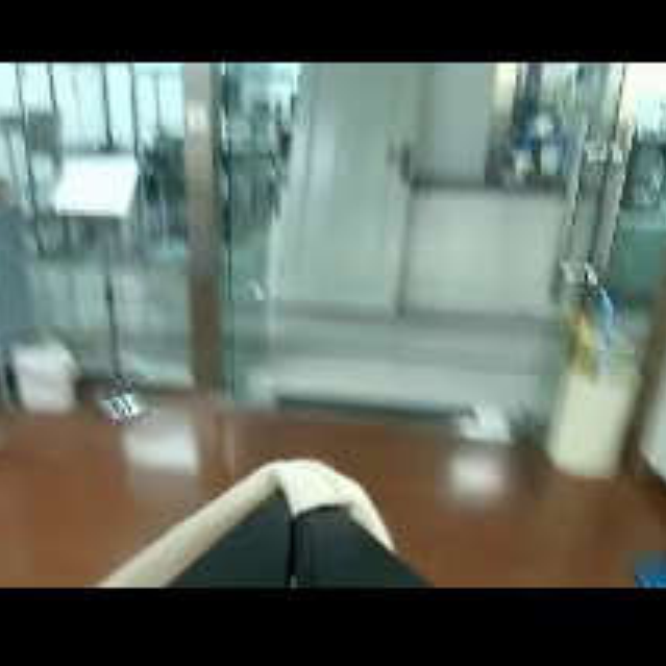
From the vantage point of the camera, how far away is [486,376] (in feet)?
5.49

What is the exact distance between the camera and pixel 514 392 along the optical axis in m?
1.66

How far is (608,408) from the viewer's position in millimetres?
1393

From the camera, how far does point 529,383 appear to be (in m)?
1.65
